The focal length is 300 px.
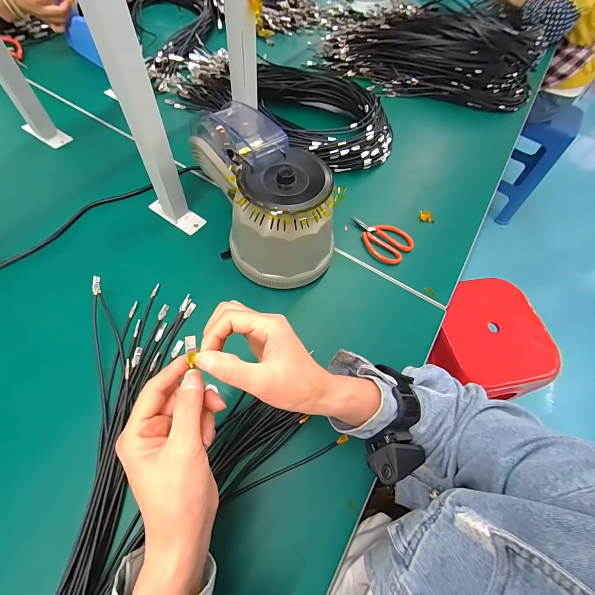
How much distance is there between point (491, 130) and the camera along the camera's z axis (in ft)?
2.565

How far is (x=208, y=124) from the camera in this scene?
0.456 m

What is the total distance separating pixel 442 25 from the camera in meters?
0.753

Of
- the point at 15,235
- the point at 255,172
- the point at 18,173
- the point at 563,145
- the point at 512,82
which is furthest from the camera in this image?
the point at 563,145

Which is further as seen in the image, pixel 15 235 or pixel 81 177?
pixel 81 177

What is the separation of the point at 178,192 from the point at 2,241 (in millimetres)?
291

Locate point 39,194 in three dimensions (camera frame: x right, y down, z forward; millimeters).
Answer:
(-448, -178, 523)

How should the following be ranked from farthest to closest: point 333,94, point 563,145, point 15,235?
1. point 563,145
2. point 333,94
3. point 15,235

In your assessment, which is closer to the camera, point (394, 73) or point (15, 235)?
point (15, 235)

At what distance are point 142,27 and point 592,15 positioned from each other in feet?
4.829

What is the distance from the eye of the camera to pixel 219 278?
0.460 m

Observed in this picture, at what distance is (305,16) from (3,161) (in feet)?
3.107

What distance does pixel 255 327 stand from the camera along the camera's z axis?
0.236 meters

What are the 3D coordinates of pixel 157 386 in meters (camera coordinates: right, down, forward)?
(-0.103, 0.065, 0.222)

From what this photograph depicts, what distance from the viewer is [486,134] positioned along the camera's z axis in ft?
2.565

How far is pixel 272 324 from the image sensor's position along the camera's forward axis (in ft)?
0.777

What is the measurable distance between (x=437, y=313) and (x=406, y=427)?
22.6 cm

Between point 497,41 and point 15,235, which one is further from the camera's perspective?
point 497,41

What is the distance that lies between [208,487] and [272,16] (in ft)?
3.862

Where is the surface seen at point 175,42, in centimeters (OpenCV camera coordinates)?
(-30.9, -64.9, 76.0)

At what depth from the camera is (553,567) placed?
16.3 cm

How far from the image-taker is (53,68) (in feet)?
2.397

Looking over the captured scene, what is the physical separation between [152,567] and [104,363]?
0.849ft
